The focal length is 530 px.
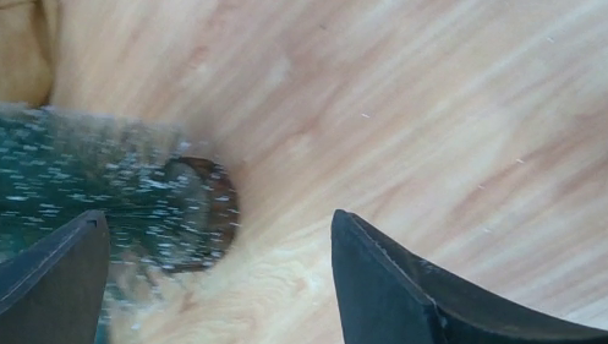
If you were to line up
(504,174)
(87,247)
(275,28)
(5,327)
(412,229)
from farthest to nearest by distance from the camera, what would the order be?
(275,28) > (412,229) > (504,174) > (87,247) > (5,327)

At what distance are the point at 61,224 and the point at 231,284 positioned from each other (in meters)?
0.14

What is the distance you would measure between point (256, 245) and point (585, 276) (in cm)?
18.0

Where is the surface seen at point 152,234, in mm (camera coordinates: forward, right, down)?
(280, -84, 34)

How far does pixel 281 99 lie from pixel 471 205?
13.4 centimetres

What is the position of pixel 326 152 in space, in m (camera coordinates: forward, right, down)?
(0.304, 0.011, -0.011)

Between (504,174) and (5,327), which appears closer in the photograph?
(5,327)

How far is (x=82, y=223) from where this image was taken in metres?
0.13

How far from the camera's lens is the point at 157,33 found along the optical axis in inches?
16.96

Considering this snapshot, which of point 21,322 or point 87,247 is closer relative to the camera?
point 21,322

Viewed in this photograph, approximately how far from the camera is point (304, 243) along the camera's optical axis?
1.013ft

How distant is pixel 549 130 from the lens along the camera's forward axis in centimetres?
23.1

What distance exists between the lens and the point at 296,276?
1.018 feet

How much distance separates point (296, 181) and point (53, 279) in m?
0.22

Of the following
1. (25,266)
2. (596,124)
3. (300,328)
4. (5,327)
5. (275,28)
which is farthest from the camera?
(275,28)

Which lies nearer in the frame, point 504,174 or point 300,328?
point 504,174

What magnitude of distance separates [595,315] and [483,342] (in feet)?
0.57

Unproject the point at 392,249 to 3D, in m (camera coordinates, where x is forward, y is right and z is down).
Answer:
(0.118, 0.018, 0.017)

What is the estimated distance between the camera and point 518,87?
24.0 cm

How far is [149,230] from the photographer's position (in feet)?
0.91

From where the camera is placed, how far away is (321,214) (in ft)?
0.99

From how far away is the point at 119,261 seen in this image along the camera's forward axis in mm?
273

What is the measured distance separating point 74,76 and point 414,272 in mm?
520
